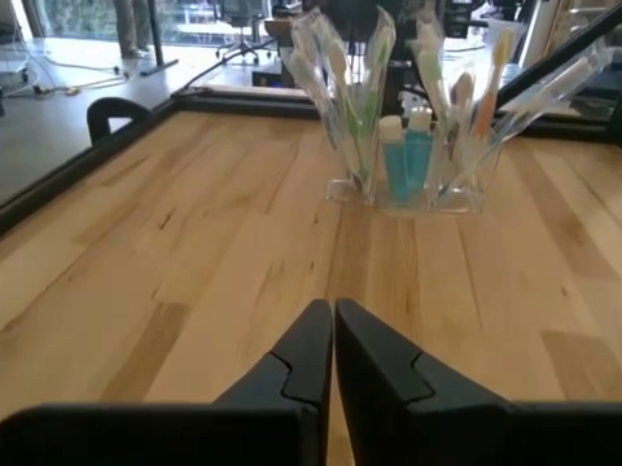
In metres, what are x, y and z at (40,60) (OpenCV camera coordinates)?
(-2.768, -1.772, 4.175)

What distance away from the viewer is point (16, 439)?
0.034m

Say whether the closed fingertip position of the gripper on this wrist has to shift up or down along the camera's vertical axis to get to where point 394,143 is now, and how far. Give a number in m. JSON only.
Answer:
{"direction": "up", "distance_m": 0.113}

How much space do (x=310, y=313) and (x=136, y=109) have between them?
2.110 ft

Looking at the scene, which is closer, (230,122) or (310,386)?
(310,386)

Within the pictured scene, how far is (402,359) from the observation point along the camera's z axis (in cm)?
7.2

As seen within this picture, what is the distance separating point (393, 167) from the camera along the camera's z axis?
0.451 meters

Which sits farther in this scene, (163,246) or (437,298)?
(163,246)

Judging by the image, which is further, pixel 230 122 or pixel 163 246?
pixel 230 122

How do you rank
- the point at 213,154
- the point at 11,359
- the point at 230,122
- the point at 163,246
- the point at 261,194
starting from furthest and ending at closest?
1. the point at 230,122
2. the point at 213,154
3. the point at 261,194
4. the point at 163,246
5. the point at 11,359

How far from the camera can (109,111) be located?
0.641 m

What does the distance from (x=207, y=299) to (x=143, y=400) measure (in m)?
0.097

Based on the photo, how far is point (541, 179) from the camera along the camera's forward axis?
0.545 m

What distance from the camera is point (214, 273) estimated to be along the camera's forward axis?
0.363 m

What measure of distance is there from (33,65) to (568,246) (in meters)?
4.987

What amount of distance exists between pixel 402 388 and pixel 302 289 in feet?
0.953

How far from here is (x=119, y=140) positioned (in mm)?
586

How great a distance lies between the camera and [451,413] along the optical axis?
46 millimetres

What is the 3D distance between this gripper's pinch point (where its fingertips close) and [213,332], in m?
0.218

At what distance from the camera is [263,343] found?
300 millimetres

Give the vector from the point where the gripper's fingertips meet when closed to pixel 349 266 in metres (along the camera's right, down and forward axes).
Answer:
(0.028, 0.010, 0.269)

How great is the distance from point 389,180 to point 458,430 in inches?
17.05

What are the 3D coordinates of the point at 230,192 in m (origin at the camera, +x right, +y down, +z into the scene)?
(-0.095, -0.048, 0.490)

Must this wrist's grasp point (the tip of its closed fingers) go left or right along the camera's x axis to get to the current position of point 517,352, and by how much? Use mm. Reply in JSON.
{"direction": "right", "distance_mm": 140}

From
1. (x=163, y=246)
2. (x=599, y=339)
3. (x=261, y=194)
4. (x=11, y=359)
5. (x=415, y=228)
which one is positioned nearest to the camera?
(x=11, y=359)

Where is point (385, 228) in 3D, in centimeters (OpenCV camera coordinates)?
(7.6, -0.5, 43.4)

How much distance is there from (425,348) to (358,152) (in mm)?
229
